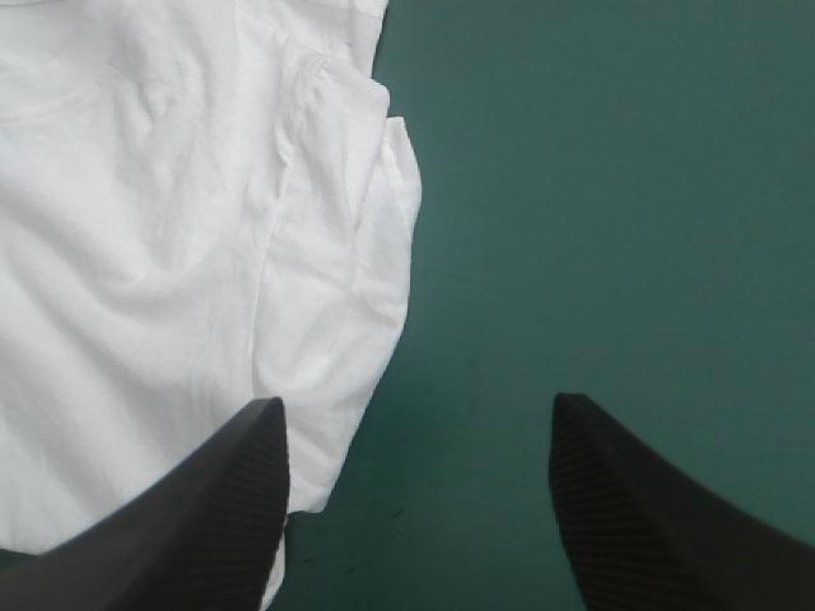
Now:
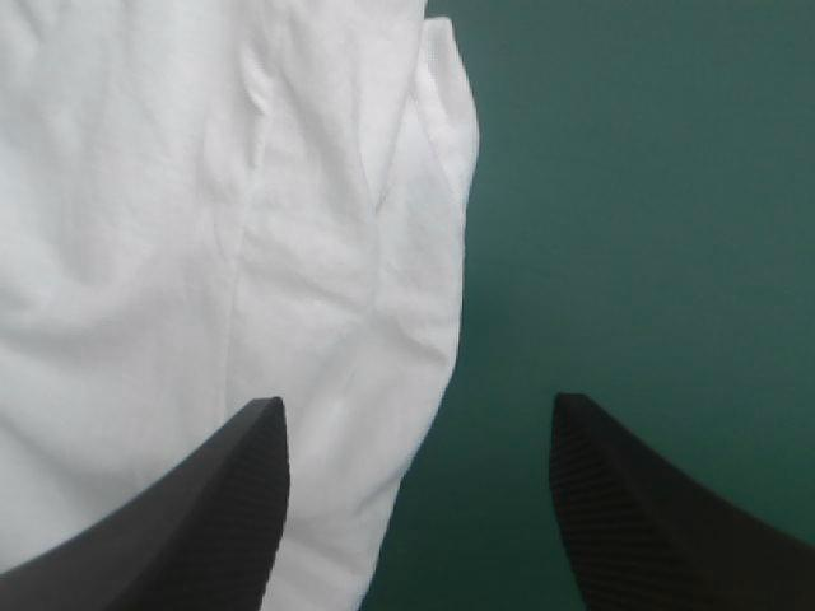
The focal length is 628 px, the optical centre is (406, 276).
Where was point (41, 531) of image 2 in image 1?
[116, 436]
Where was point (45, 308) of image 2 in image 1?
[137, 284]
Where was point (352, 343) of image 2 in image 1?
[336, 308]
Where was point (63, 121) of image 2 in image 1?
[163, 168]
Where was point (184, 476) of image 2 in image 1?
on the gripper
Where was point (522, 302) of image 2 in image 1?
[450, 292]
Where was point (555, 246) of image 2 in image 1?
[471, 256]
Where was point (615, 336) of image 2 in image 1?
[512, 316]
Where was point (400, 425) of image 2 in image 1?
[365, 356]
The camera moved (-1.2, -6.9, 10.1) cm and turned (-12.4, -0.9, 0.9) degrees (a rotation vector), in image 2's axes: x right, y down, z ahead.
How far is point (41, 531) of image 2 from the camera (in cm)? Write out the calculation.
Match in image 1: (116, 436)
Lens distortion: small
Without the rotation = (116, 436) rotated by (12.4, 0.9, -0.9) degrees = (138, 300)
Shift in y = 300 - 531 = -231 px
Pixels from centre = 300 - 276 = 24 px
Depth = (focal length · move down - pixels from centre · move ahead) / shift = (628 · (-6.9) - 24 · 10.1) / (-231) = (-4333.2 - 242.4) / (-231) = -4575.6 / (-231) = 19.8 cm
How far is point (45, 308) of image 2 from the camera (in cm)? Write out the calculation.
Match in image 1: (137, 284)
Lens distortion: small
Without the rotation = (137, 284) rotated by (12.4, 0.9, -0.9) degrees = (142, 151)
Shift in y = 151 - 308 = -157 px
Pixels from centre = 151 - 276 = -125 px
Depth = (focal length · move down - pixels from centre · move ahead) / shift = (628 · (-6.9) - (-125) · 10.1) / (-157) = (-4333.2 - (-1262.5)) / (-157) = -3070.7 / (-157) = 19.6 cm
